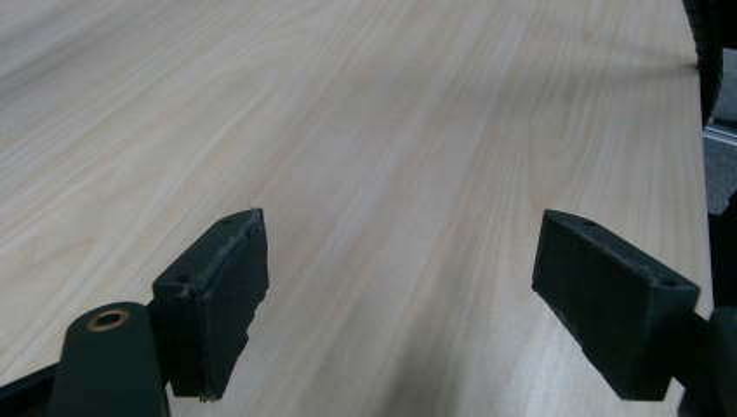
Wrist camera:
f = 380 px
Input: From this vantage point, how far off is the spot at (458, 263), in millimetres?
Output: I'd estimate 155 millimetres.
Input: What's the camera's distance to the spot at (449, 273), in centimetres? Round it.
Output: That's 15 centimetres.
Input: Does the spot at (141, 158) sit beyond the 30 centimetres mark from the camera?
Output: no
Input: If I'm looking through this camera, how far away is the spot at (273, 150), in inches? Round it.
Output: That's 7 inches.
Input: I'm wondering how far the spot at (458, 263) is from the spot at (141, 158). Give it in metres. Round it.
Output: They're about 0.16 metres apart.
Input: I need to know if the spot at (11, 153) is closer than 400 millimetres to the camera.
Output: yes
